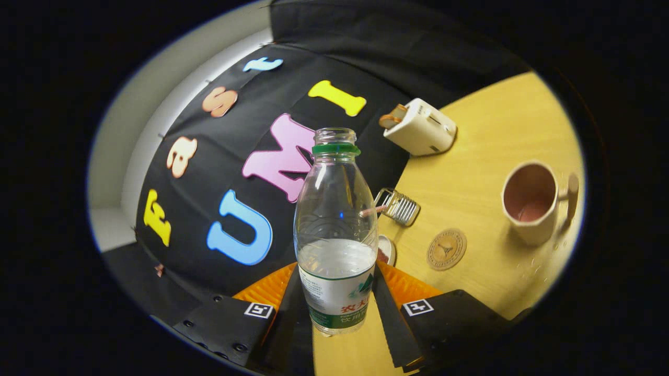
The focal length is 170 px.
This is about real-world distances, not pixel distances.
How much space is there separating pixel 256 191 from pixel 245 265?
37.6 centimetres

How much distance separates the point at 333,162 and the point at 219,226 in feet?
2.401

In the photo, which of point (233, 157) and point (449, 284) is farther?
point (233, 157)

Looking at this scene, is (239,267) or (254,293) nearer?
(254,293)

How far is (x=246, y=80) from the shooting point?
0.660 metres

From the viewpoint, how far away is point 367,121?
0.714 meters

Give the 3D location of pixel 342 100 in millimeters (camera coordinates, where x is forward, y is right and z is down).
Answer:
(711, 16, -527)

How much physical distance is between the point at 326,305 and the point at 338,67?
115.3 centimetres

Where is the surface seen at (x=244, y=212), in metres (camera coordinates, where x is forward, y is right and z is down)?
(0.616, -0.382, 0.081)

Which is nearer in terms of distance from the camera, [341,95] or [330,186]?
[330,186]

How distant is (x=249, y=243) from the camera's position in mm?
610

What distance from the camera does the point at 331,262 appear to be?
0.099 metres

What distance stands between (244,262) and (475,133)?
3.210 feet

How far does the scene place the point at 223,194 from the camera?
0.611m

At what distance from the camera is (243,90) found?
0.655 meters

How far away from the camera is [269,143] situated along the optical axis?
2.119 ft

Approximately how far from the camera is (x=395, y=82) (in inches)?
29.76

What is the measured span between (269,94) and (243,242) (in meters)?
0.814

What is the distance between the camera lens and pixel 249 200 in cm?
62.2

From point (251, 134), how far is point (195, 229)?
0.577 metres

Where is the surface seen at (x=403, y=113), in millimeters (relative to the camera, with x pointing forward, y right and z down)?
(435, 194, -280)

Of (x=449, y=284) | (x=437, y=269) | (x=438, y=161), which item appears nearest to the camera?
(x=449, y=284)

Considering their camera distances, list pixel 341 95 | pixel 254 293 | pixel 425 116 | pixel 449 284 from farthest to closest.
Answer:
pixel 341 95 → pixel 425 116 → pixel 449 284 → pixel 254 293
